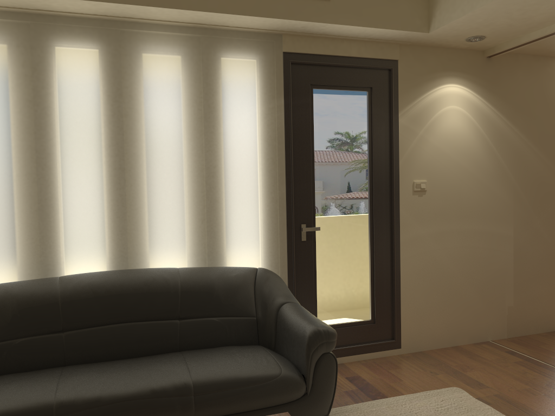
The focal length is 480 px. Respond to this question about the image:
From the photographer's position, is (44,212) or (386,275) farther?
(386,275)

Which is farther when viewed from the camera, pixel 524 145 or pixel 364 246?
pixel 524 145

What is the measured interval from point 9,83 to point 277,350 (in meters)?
2.41

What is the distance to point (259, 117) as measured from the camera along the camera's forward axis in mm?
3587

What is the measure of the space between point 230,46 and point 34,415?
2.61m

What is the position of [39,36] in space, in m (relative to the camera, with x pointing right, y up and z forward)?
(-1.53, 1.11, 3.10)

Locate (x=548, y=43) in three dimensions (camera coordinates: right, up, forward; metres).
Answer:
(2.28, 1.39, 4.05)

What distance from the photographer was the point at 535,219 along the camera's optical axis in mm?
4493

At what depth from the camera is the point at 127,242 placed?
3.32 m

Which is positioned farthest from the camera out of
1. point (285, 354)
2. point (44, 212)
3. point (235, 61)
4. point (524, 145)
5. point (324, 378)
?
point (524, 145)

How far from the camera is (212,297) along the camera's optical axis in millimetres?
3099

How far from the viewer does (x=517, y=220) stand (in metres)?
4.43

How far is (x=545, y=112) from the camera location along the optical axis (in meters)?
4.49

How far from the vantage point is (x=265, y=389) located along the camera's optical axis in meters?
2.57

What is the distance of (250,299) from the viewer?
10.5 feet

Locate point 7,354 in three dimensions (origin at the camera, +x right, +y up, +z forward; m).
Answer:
(-1.52, -0.82, 2.70)

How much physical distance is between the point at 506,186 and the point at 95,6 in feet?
12.0

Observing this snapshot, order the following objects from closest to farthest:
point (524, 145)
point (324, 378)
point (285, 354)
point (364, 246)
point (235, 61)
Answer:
point (324, 378), point (285, 354), point (235, 61), point (364, 246), point (524, 145)

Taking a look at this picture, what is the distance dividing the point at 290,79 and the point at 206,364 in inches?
85.4

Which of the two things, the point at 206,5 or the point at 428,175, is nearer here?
the point at 206,5

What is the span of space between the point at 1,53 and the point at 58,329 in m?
1.76

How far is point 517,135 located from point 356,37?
182cm

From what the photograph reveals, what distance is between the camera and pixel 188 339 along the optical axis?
302 cm
